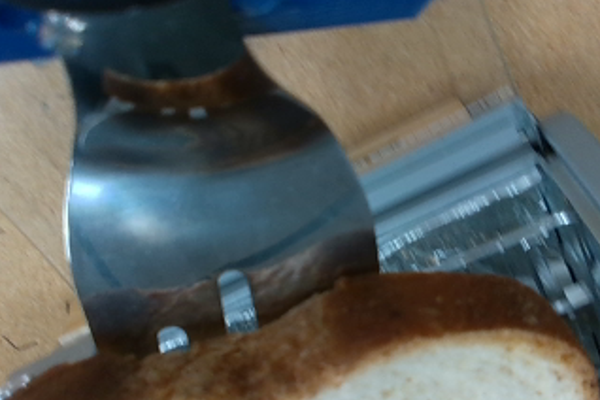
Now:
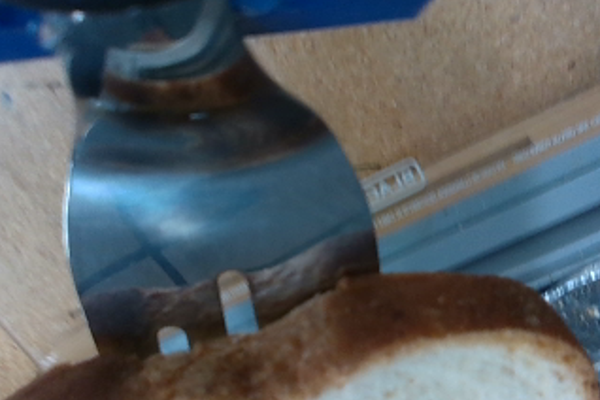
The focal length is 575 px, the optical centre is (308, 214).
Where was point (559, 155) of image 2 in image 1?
[400, 159]
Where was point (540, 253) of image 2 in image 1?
[388, 219]
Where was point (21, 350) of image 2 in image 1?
[55, 283]
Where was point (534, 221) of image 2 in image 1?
[387, 199]
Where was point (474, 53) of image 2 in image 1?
[365, 84]
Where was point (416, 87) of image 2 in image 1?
[327, 106]
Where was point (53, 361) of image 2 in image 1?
hidden
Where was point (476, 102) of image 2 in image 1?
[369, 116]
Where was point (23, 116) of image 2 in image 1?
[60, 122]
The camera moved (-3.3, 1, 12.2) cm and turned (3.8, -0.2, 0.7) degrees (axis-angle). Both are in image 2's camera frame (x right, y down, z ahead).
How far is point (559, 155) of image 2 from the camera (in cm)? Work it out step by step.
Match in image 1: (400, 159)
Lens distortion: small
With the camera's turn undone = (400, 159) rotated by (-3.8, 0.2, -0.7) degrees = (401, 196)
Shift in x = 401 - 559 = -158 px
Pixels from centre = 401 - 308 = 93 px
Depth = (focal length * move right - pixels from centre * move ahead) / shift = (575 * (-3.3) - 93 * 12.2) / (-158) = (-1897.5 - 1134.6) / (-158) = -3032.1 / (-158) = 19.2 cm
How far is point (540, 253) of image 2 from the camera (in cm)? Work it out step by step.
Match in image 1: (388, 219)
Lens distortion: small
With the camera's turn undone = (388, 219) rotated by (-3.8, 0.2, -0.7) degrees = (391, 256)
Shift in x = 391 - 540 = -149 px
Pixels from centre = 391 - 308 = 83 px
Depth = (focal length * move right - pixels from centre * move ahead) / shift = (575 * (-3.3) - 83 * 12.2) / (-149) = (-1897.5 - 1012.6) / (-149) = -2910.1 / (-149) = 19.5 cm
